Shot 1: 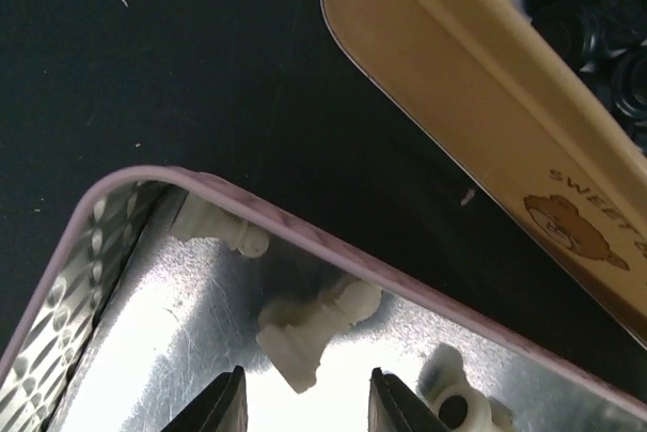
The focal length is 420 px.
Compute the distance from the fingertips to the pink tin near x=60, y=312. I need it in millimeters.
56
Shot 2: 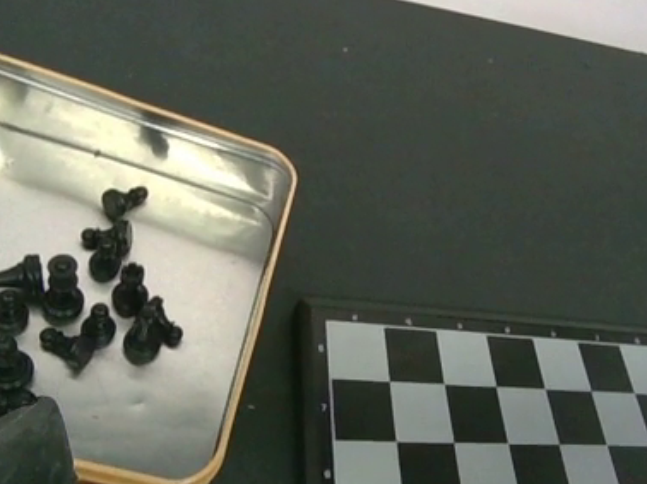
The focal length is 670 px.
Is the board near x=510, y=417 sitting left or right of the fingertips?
right
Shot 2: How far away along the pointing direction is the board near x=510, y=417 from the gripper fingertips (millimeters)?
206
